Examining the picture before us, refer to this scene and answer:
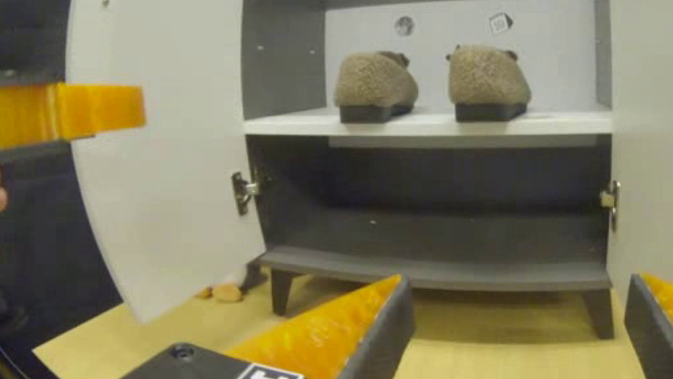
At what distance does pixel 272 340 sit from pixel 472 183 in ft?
2.073

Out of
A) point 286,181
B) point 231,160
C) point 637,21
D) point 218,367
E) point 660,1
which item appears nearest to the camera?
point 218,367

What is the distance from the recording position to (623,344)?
0.404m

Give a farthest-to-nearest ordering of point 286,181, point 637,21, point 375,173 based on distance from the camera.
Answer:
point 375,173 > point 286,181 > point 637,21

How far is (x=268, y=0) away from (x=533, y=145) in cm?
50.2

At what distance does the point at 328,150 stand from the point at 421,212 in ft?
0.722

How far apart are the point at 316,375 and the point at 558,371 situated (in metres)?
0.424

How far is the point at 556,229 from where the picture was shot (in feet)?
1.750

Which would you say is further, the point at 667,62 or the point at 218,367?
the point at 667,62

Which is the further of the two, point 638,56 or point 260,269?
point 260,269

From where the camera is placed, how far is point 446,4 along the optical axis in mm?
625

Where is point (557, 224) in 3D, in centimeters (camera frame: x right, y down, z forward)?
(31.6, 6.7, 55.2)

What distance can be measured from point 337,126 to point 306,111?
215 mm

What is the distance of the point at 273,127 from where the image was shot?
0.527 meters

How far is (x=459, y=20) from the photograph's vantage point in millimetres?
624

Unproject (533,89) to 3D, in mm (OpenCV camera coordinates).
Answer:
(317, -184, 605)

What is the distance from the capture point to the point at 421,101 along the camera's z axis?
2.298 feet

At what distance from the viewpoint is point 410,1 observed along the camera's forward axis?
0.652 metres

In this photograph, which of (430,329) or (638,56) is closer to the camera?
(638,56)

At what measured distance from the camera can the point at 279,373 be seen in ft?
0.320

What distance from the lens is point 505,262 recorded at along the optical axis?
47.3 centimetres

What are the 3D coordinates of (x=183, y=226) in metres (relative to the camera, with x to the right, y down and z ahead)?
(-0.184, 0.054, 0.466)

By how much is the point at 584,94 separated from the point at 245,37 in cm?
53.7
